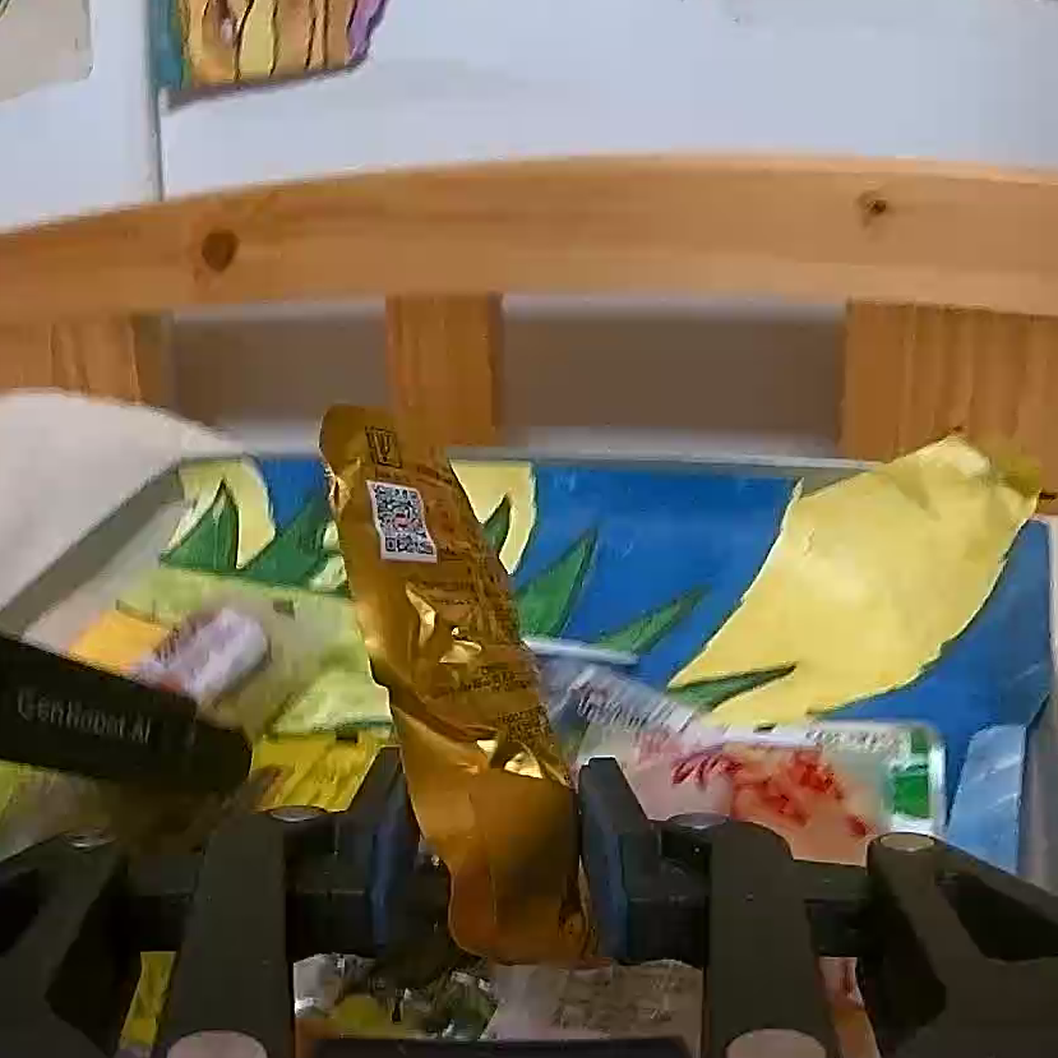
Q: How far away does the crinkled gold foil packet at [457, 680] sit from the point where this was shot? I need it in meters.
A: 0.136 meters.
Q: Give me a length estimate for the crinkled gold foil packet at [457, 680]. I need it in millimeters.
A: 90 millimeters.
